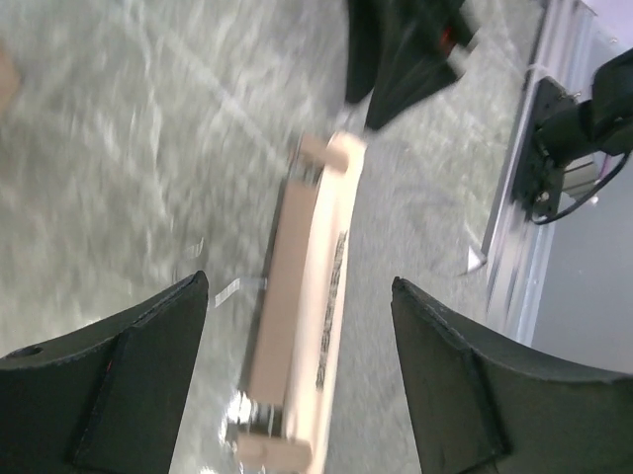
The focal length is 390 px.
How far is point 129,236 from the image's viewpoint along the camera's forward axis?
302mm

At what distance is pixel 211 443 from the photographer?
0.975 feet

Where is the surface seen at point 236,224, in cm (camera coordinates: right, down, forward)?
(-6.8, -1.3, 33.6)

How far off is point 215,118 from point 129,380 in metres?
0.298

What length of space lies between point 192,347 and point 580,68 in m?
0.687

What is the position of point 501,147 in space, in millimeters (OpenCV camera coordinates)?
(233, -115, 480)

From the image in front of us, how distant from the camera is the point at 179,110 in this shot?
335mm

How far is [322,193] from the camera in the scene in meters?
0.363

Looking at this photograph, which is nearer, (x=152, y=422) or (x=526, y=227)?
(x=152, y=422)

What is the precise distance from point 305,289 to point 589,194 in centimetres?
40.1

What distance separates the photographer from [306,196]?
355 millimetres

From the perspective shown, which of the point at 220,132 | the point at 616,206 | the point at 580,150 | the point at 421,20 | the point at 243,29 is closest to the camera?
the point at 421,20

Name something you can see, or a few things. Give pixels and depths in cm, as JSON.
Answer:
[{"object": "clip", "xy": [331, 152], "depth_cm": 37.8}]

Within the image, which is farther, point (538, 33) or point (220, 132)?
point (538, 33)

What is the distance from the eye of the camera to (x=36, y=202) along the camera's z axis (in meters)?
0.282

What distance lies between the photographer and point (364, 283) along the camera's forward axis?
0.371 m

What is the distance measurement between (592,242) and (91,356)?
23.71 inches

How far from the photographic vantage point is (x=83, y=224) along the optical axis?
29.1 cm
